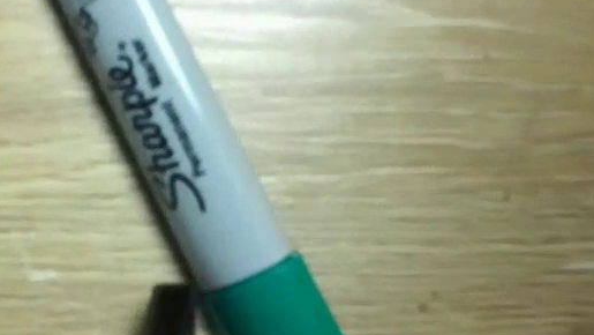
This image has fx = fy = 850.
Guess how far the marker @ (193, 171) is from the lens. Around 152 millimetres.
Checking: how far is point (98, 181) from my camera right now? Around 167 millimetres.
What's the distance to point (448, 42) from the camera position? Around 182 millimetres.
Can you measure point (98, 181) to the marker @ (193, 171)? Around 25 millimetres.
